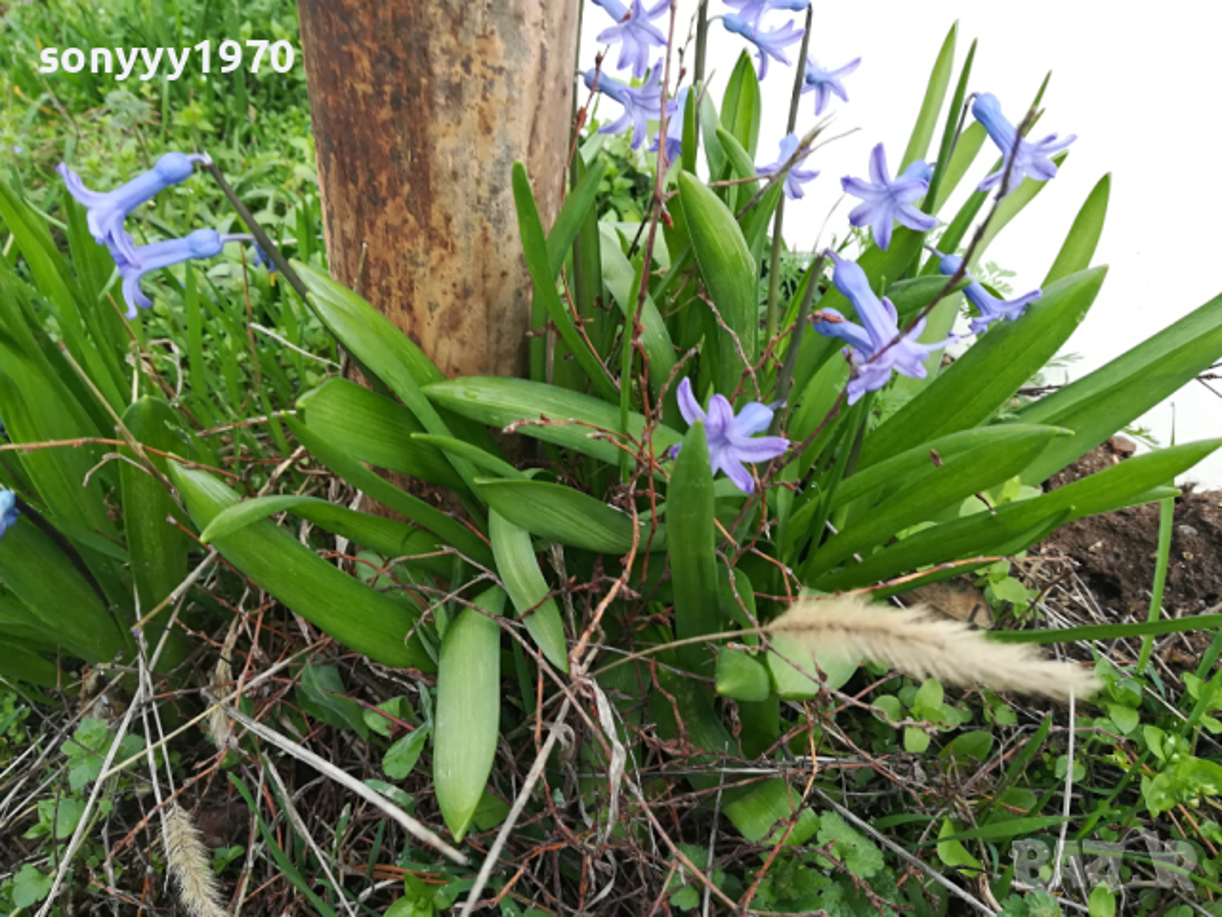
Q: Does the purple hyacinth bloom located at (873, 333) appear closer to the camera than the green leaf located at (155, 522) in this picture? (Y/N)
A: Y.
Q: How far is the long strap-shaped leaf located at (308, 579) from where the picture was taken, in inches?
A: 11.4in.
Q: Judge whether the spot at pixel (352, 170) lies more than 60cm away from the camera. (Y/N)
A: N.
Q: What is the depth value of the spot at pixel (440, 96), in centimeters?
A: 29.7cm.
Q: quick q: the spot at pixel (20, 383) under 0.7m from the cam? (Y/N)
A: Y.
